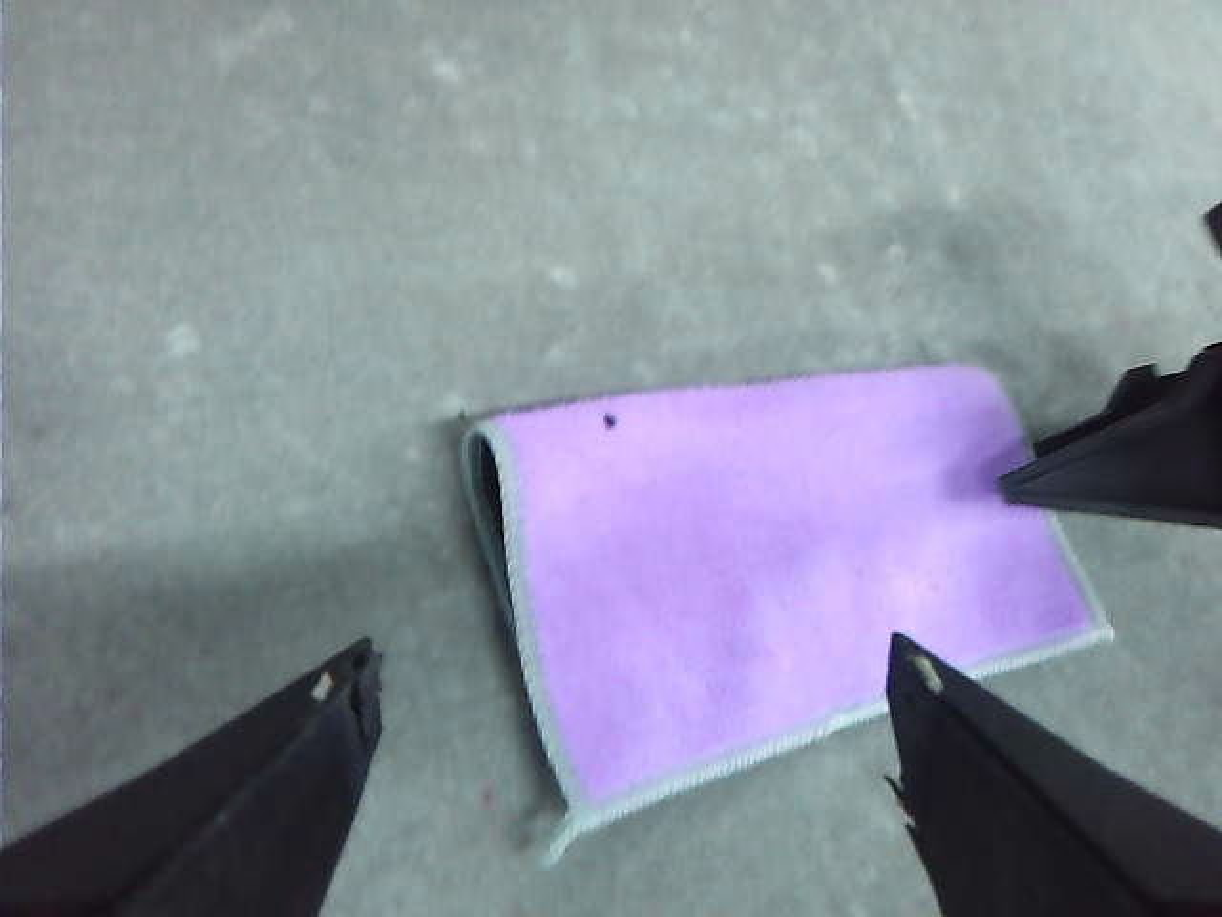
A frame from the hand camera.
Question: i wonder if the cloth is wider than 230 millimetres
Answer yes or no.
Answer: No.

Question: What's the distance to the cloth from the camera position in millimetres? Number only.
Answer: 292

